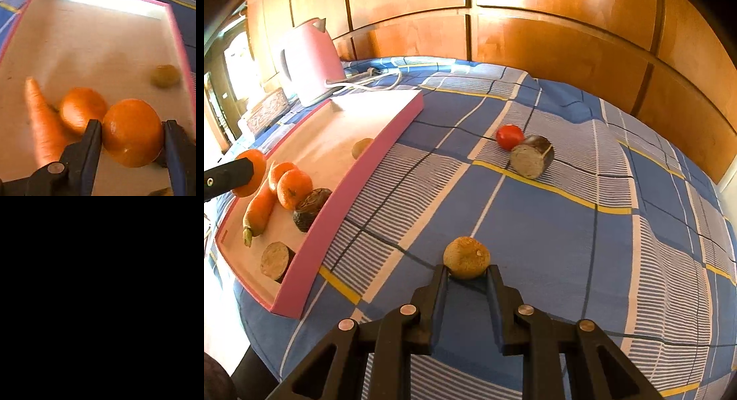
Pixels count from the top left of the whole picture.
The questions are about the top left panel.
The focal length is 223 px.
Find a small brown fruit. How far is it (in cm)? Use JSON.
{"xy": [165, 77], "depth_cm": 23.5}
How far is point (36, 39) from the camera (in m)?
0.24
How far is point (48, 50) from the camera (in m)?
0.23
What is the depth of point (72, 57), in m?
0.24
